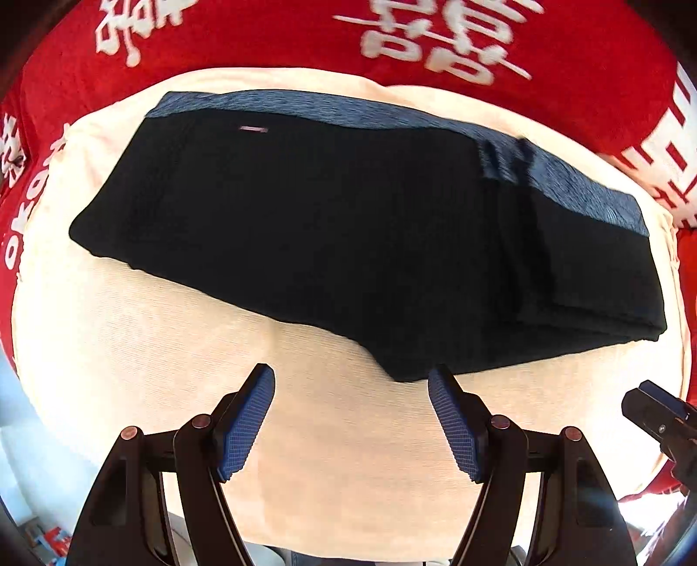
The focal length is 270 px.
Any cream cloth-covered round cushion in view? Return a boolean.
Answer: true
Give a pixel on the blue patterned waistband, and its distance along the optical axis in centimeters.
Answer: (352, 114), 19.1 centimeters
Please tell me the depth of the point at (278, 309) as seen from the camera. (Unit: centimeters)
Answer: 16.2 centimeters
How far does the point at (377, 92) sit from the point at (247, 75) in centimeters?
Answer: 15.2 centimeters
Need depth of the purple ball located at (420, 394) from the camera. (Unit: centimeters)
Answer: can't see any purple ball
